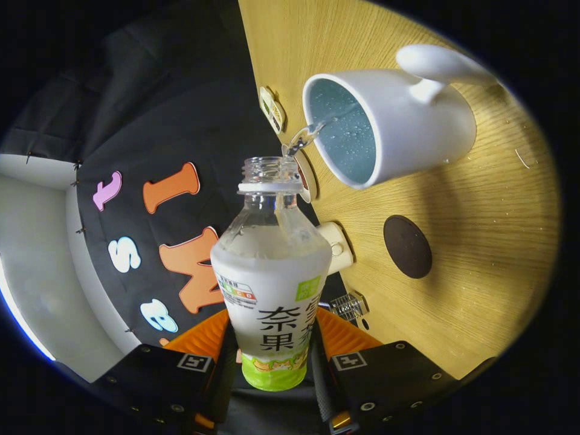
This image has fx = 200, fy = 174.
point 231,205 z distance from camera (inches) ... 28
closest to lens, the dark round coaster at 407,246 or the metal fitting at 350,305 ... dark round coaster
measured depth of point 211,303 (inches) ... 28
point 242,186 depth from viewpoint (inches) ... 3
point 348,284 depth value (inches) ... 25
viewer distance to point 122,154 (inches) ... 28
